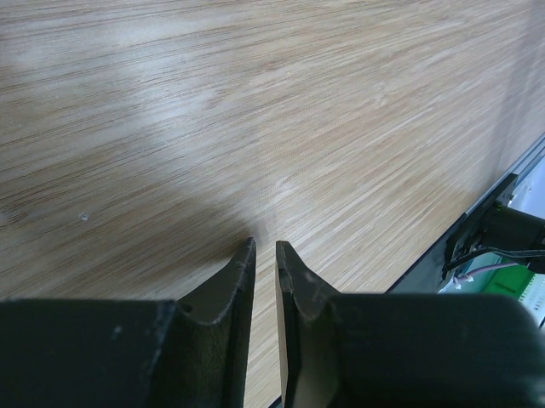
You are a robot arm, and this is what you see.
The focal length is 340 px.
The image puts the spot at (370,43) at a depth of 6.2 in.
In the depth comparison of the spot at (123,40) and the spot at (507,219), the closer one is the spot at (123,40).
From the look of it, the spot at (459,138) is 11.3 in from the camera.
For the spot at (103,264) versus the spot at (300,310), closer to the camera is the spot at (300,310).
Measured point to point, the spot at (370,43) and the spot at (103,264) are 5.8 in apart.
